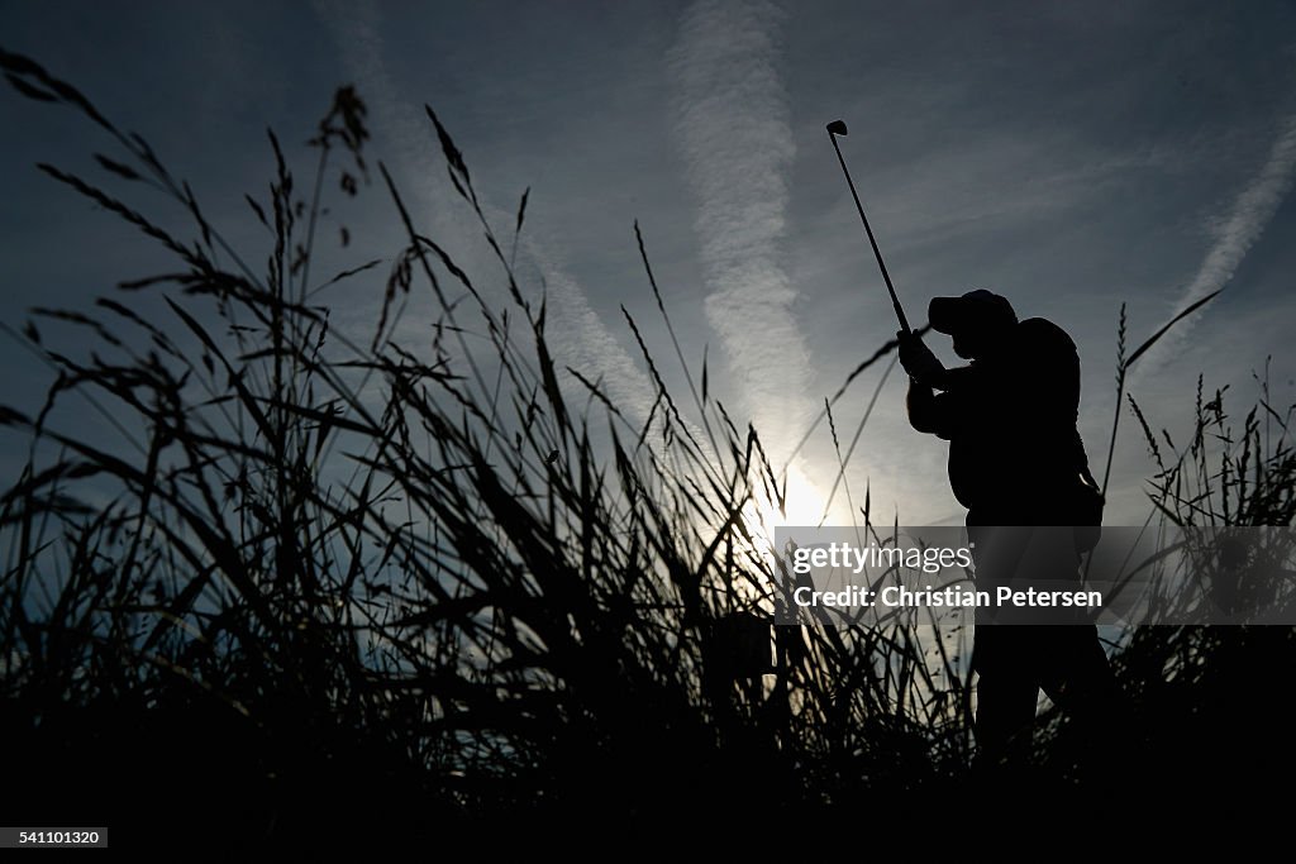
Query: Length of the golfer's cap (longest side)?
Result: My estimate is 0.28 metres.
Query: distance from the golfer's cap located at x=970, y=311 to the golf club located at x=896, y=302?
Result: ~0.31 metres
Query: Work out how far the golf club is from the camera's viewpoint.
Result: 3.20 metres.
